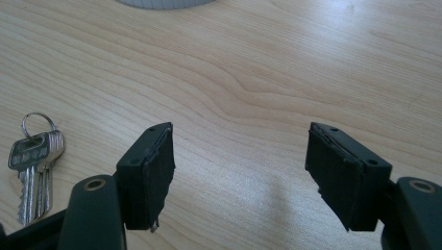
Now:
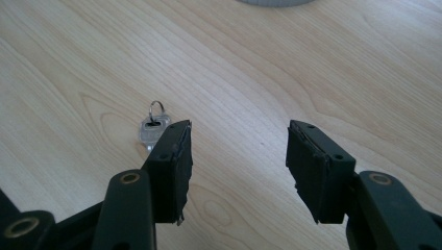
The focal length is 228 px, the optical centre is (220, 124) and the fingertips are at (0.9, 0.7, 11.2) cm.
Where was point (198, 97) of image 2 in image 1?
[100, 103]
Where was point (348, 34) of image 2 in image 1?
[261, 17]
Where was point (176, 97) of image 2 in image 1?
[72, 109]
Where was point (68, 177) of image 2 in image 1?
out of view
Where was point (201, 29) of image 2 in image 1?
[103, 38]
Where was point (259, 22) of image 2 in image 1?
[167, 22]
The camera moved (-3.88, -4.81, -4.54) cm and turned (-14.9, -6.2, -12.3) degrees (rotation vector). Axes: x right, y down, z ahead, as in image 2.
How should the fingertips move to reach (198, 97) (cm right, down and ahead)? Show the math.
Match in image 1: (100, 103)
Lens distortion: small
Without the rotation = (100, 103) rotated by (14.9, 6.2, 12.3) degrees = (136, 19)
Shift in y = 19 - 97 = -78 px
Pixels from centre = 19 - 124 = -105 px
Depth = (focal length · move down - pixels from centre · move ahead) / shift = (228 · (-4.81) - (-105) · (-4.54)) / (-78) = (-1096.68 - 476.7) / (-78) = -1573.38 / (-78) = 20.2 cm
Right of the camera = (x - centre x) · depth / focal length = (198 - 220) · 20.2 / 228 = -1.9 cm
Down from the camera = (y - centre y) · depth / focal length = (97 - 124) · 20.2 / 228 = -2.4 cm
From the fingertips = (right, down, depth) - fingertips = (-1.9, -2.4, 20.2) - (0.9, 0.7, 11.2) = (-2.8, -3.1, 9.0) cm
Between the fingers? no
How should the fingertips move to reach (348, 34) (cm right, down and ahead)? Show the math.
Match in image 1: (261, 17)
Lens distortion: small
Without the rotation = (261, 17) rotated by (14.9, 6.2, 12.3) degrees = (331, -55)
Shift in y = -55 - 34 = -89 px
Pixels from centre = -55 - 124 = -179 px
Depth = (focal length · move down - pixels from centre · move ahead) / shift = (228 · (-4.81) - (-179) · (-4.54)) / (-89) = (-1096.68 - 812.66) / (-89) = -1909.34 / (-89) = 21.5 cm
Right of the camera ≈ 12.2 cm
Down from the camera ≈ -8.6 cm
From the fingertips = (right, down, depth) - fingertips = (12.2, -8.6, 21.5) - (0.9, 0.7, 11.2) = (11.3, -9.3, 10.3) cm
Between the fingers? no
